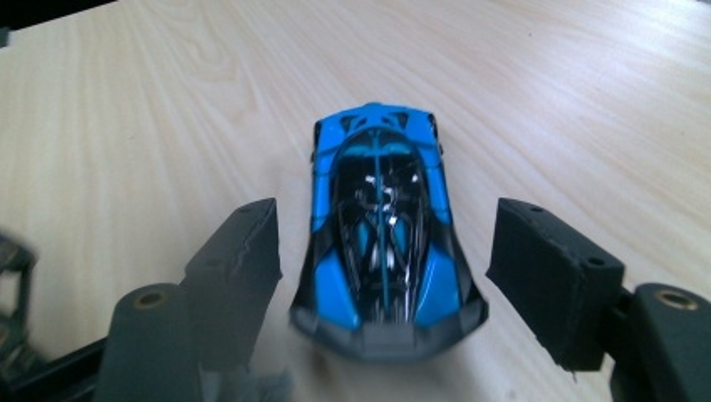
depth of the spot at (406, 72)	26.3 centimeters
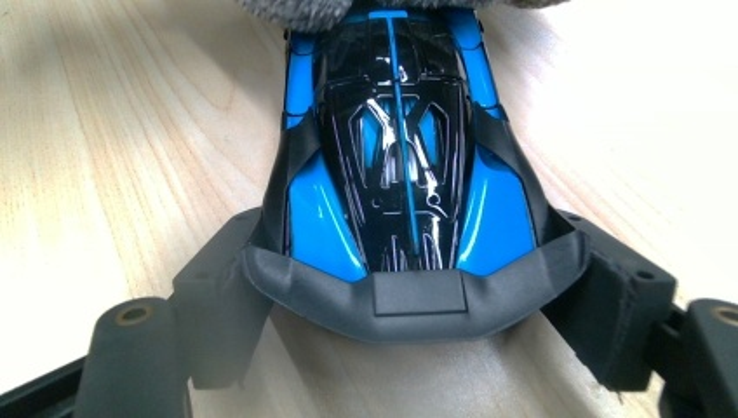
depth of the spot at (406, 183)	7.5 centimeters
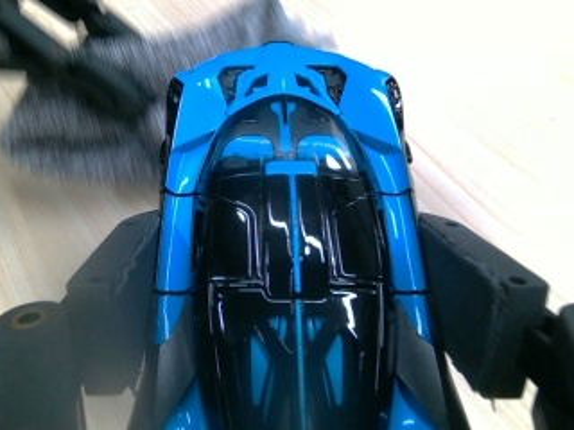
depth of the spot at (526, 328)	6.6 centimeters
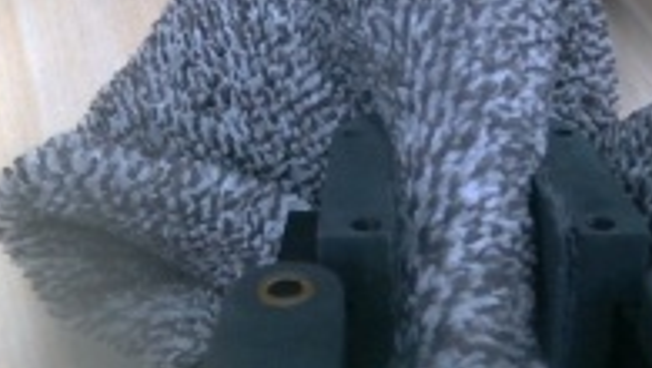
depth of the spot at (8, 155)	13.7 centimeters
